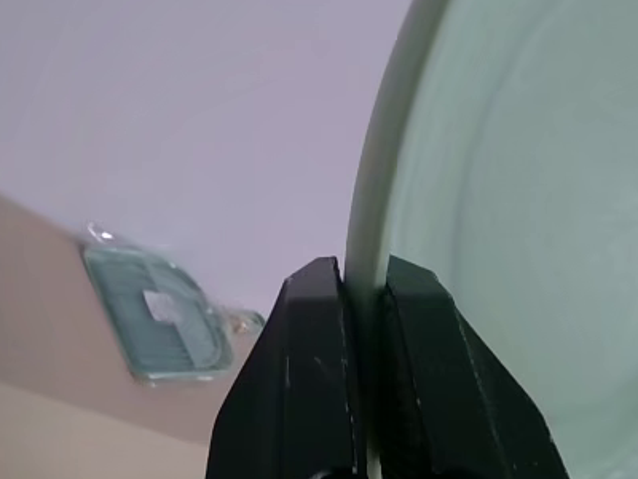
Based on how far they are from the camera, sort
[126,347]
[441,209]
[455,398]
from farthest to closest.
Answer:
[126,347] → [441,209] → [455,398]

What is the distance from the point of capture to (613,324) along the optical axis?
0.15 metres

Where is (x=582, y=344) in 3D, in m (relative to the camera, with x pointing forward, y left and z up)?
(0.147, -0.060, -0.024)

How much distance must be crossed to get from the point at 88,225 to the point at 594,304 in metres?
0.48

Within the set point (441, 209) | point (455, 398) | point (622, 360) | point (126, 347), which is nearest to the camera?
point (455, 398)

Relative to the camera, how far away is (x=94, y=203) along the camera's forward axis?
0.54m

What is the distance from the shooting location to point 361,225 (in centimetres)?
8.2

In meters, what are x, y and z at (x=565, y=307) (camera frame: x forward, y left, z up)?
(0.139, -0.054, -0.015)

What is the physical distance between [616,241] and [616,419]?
4.8 centimetres

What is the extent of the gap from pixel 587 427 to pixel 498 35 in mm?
97

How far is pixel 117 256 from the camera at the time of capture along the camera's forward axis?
55.6 cm

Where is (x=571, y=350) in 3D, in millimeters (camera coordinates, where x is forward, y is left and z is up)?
(144, -57, -25)

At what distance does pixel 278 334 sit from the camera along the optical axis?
0.07 m

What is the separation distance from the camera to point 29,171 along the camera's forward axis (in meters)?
0.49

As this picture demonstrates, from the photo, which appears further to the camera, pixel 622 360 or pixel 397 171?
pixel 622 360

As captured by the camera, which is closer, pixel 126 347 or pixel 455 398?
pixel 455 398

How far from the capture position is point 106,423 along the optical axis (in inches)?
15.88

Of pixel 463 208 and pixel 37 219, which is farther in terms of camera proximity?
pixel 37 219

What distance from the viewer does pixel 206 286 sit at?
665mm

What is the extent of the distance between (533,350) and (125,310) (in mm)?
431

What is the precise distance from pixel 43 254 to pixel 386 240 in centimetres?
46.4

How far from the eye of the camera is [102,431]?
0.39 meters

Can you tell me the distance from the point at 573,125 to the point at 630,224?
0.109ft
